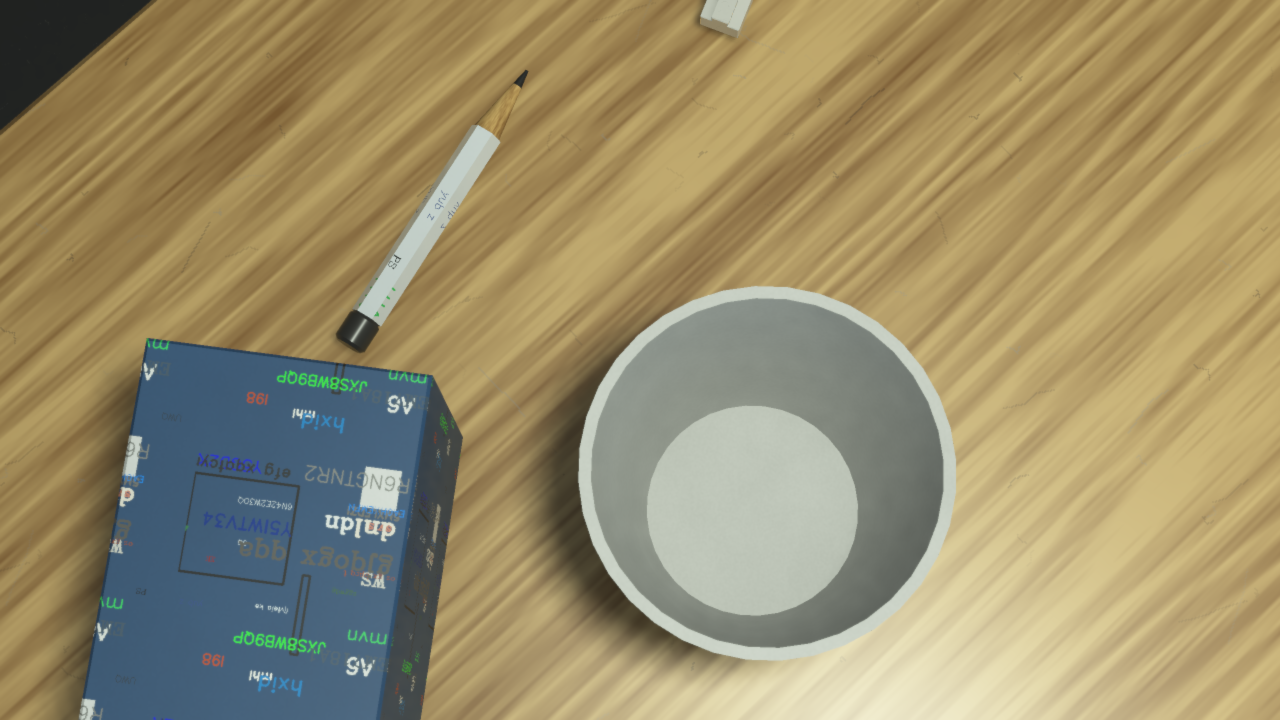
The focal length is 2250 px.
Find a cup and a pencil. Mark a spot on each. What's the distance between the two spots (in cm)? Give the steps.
Cup: at (767, 473), depth ≈ 61.5 cm
Pencil: at (427, 224), depth ≈ 62.3 cm
Difference across the image ≈ 11.6 cm
Depth difference = 62.3 − 61.5 = 0.8 cm
Straight-line distance = √(difference across the image² + depth difference²) = √(11.6² + 0.8²) = 11.6 cm
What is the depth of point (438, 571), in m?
0.60
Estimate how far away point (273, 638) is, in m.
0.52
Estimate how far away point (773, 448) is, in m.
0.62
